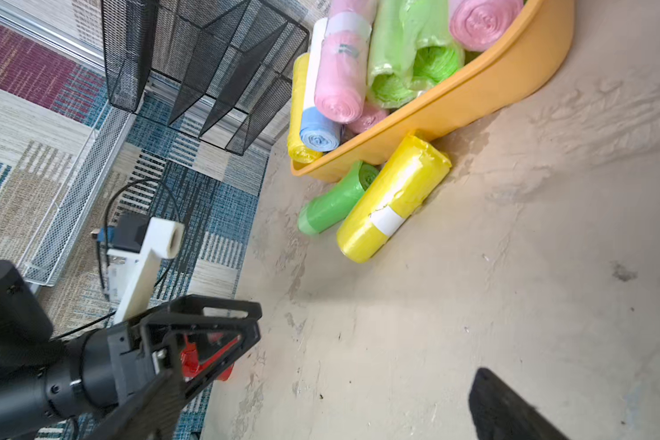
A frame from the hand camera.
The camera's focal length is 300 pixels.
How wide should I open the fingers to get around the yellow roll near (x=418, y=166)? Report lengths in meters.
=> 0.048m
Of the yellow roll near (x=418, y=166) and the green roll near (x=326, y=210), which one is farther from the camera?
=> the green roll
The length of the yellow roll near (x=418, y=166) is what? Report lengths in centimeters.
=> 13.6cm
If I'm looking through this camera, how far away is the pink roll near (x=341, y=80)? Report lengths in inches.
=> 11.2in
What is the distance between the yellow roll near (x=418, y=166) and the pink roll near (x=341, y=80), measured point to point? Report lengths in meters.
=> 0.105m
